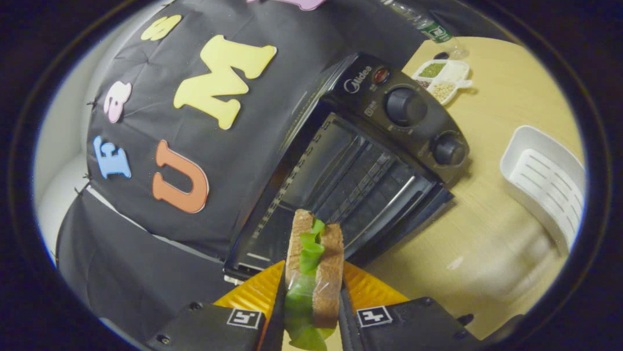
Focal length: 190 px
the spot at pixel (445,112) or the sandwich at (312,270) nearer to camera

the sandwich at (312,270)

Give the 3D distance separating the sandwich at (312,270) and the spot at pixel (159,268). A rough figure will do.

85 cm

What distance separates the spot at pixel (159,268) from the camera? A rough figure will do.

49 cm

How far away does the spot at pixel (378,318) sit from the point where this was shot? A rough figure will do.

5 cm

Can you estimate how far the spot at pixel (314,274) is from the spot at pixel (378,318)? A rough figure will do.

5 cm

Is the spot at pixel (314,274) more distant from the camera than 4.9 cm? Return a boolean.

true

Estimate how far the spot at pixel (293,62) lies from the spot at pixel (445,112) in the physical scene. A rough figure will do.

47 cm

How do the spot at pixel (293,62) and the spot at pixel (276,292) compare, which is closer to the camera?

the spot at pixel (276,292)

